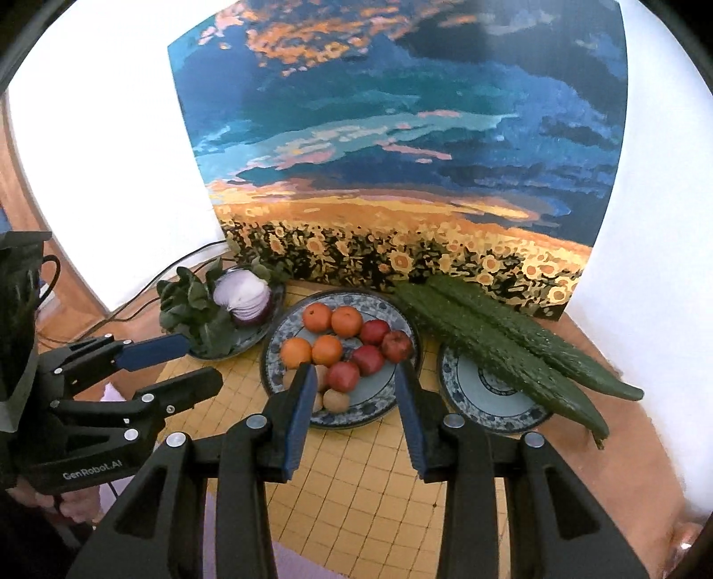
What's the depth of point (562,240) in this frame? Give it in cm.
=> 21.6 centimetres
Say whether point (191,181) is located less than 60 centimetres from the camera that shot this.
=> yes
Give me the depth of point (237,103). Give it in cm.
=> 22.3 centimetres
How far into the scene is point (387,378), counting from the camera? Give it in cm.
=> 26.6 centimetres
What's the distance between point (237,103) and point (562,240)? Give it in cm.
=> 37.2 centimetres
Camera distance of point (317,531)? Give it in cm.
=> 17.4 centimetres
